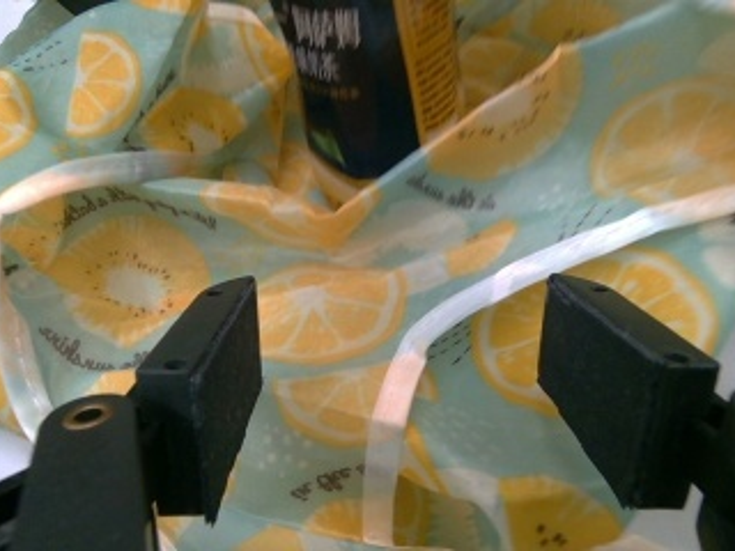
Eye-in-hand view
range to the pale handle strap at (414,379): 0.11 m
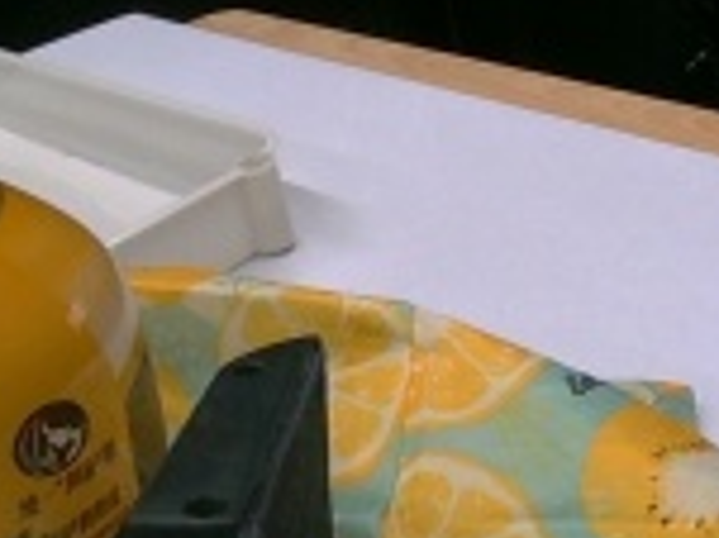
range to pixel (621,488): 0.17 m
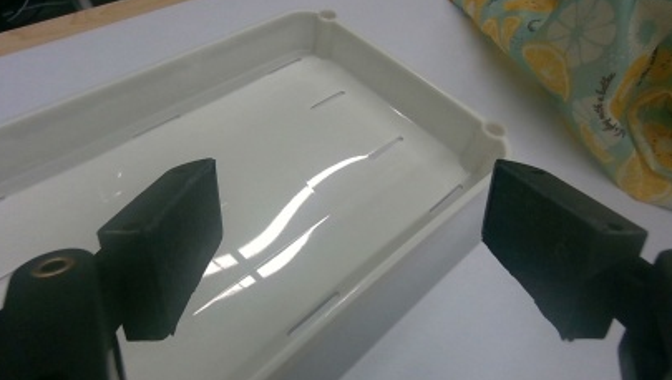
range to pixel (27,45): 0.31 m
